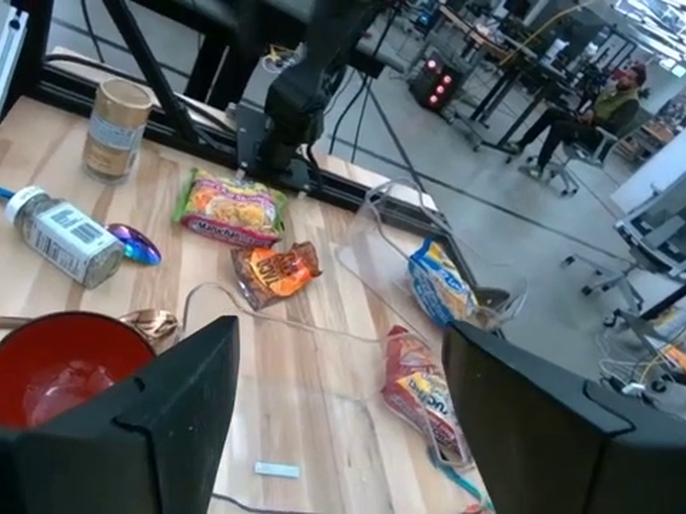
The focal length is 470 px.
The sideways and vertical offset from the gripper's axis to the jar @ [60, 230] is 23 cm to the left and 7 cm down.
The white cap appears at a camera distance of 44 cm.
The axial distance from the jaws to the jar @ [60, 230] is 31 cm.
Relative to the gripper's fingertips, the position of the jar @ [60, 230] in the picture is higher.
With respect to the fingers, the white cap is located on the left.
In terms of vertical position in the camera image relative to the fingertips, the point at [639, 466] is further down.
